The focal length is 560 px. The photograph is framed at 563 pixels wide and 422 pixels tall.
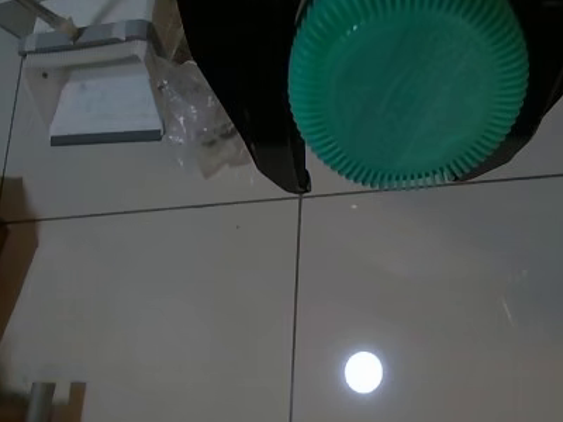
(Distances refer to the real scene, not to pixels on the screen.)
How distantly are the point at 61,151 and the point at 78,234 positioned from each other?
5.85 inches

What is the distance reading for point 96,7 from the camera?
0.85 meters

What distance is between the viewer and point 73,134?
2.968 feet

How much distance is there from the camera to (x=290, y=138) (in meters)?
0.08

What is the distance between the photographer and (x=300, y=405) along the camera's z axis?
2.122 ft

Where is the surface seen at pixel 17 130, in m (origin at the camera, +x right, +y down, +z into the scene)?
(-0.440, -0.133, 0.982)

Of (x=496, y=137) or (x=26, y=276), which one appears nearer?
(x=496, y=137)

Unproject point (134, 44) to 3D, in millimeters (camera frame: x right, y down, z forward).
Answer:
(-200, -227, 802)

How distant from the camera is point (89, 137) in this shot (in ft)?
2.92

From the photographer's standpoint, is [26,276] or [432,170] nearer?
[432,170]

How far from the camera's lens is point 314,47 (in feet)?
0.22

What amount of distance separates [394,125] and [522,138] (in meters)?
0.02

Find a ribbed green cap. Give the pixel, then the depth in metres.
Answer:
(407,65), 0.067 metres

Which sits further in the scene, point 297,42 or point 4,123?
point 4,123

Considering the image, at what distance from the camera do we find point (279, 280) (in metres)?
0.70

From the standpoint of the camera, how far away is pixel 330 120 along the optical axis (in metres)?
0.07

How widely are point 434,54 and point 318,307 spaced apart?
61.6 centimetres

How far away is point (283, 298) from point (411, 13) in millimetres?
641
